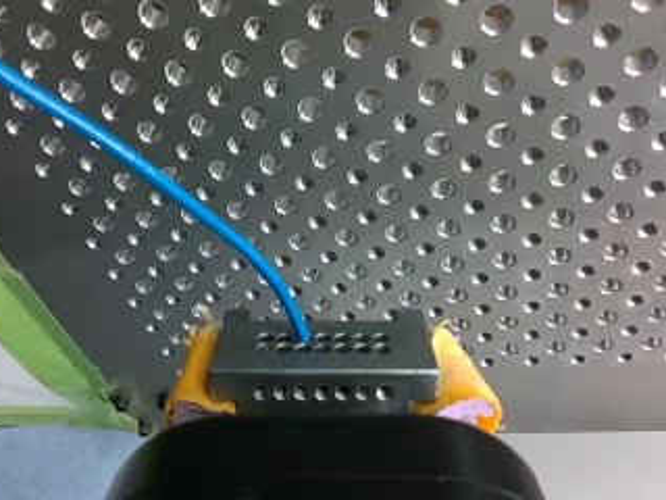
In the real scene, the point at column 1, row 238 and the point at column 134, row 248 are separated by 0.06 m, point to point.
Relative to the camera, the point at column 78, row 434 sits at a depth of 0.43 m.
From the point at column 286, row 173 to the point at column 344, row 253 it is 0.05 m.
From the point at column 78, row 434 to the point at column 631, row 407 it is 0.35 m.
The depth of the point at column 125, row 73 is 0.21 m.
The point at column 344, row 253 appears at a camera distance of 0.26 m.
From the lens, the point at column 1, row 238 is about 0.27 m away.
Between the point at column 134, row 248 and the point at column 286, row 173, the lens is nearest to the point at column 286, row 173.
